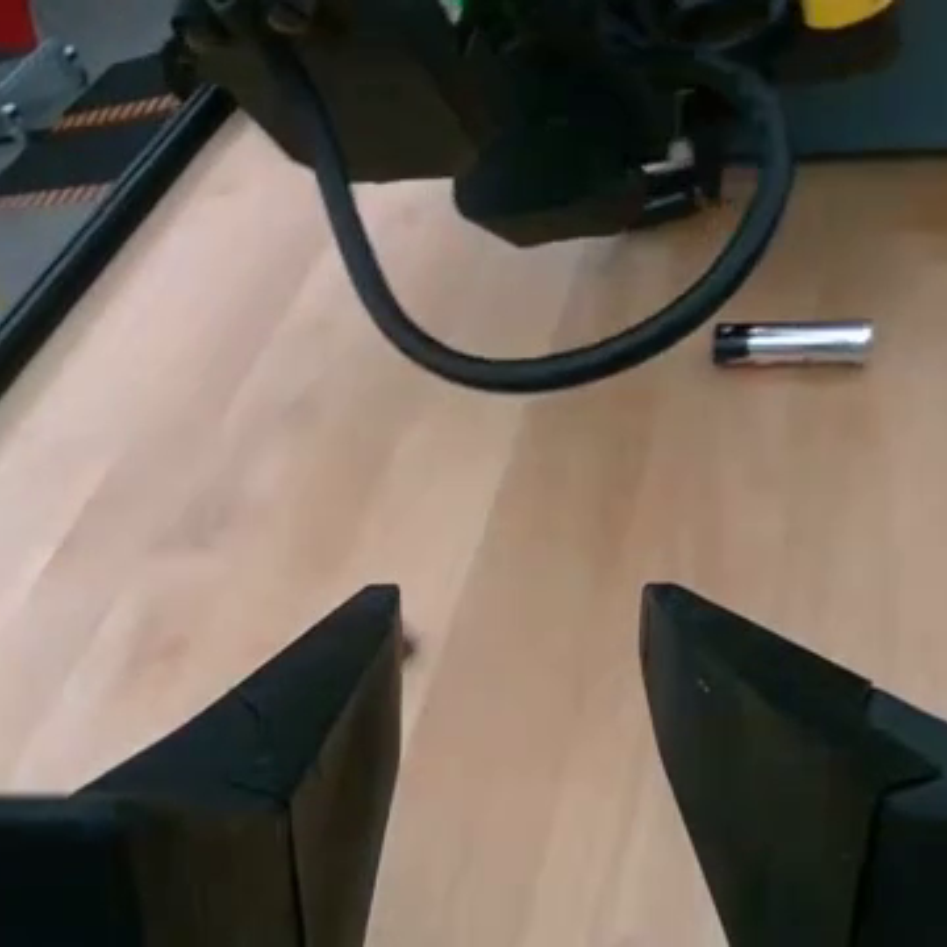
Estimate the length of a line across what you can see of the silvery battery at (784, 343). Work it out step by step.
Actual size ≈ 5.0 cm
Opposite edges: (711, 345), (874, 342)
Size in pixels = √((874 − 711)² + (345 − 342)²) = 163 px
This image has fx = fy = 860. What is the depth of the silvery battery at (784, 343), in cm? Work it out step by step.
Distance from the camera = focal length × actual size ÷ size in pixels = 860 × 5.0 ÷ 163 = 26.4 cm
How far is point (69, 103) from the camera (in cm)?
364.3
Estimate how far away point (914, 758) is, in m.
0.064
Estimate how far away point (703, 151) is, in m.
0.311
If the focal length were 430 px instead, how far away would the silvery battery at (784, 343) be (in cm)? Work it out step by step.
Distance from the camera = focal length × actual size ÷ size in pixels = 430 × 5.0 ÷ 163 = 13.2 cm
